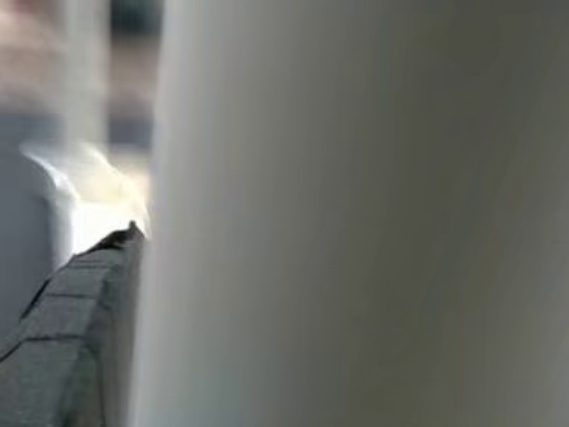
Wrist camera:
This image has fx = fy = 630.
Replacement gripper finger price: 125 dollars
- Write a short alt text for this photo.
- A blurry close-up in which a smooth, pale grey surface fills most of the view, with a dark gripper finger beside it.
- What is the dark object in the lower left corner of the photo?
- It looks like a gripper finger, dark and tapered with lines across it.
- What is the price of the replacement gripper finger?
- The replacement gripper finger costs 125 dollars.
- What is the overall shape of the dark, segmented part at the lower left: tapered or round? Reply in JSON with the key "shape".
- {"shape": "tapered"}
- Estimate how far from the lens the spot @ (398, 188) is.
- Depth: 54 mm.
- I need to know which of point (344, 123) and point (75, 225) is farther from the camera.
- Point (75, 225) lies farther out.
